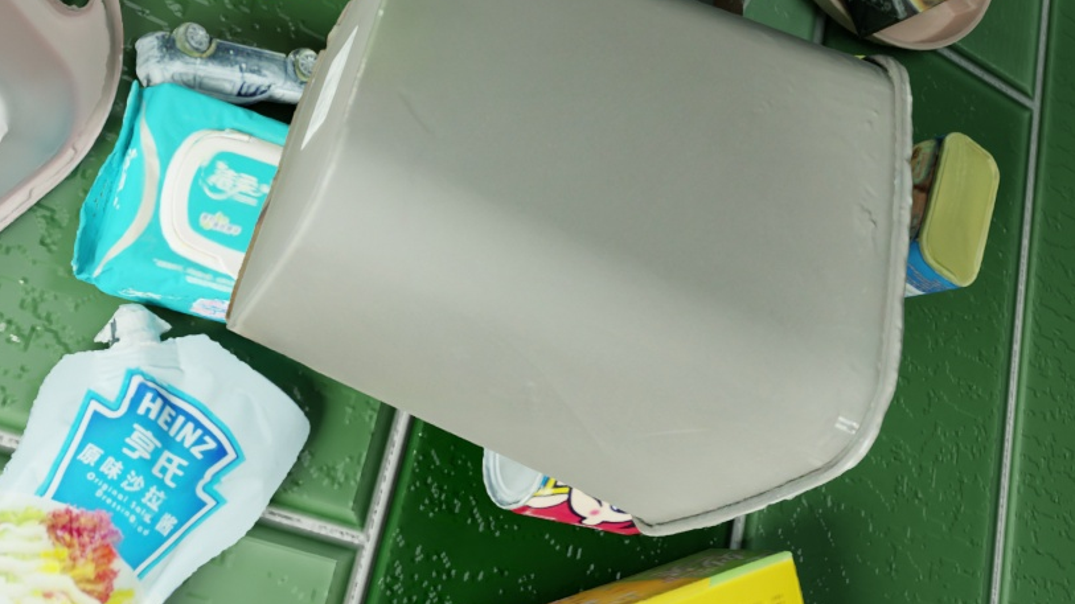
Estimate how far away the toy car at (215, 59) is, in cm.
57.6
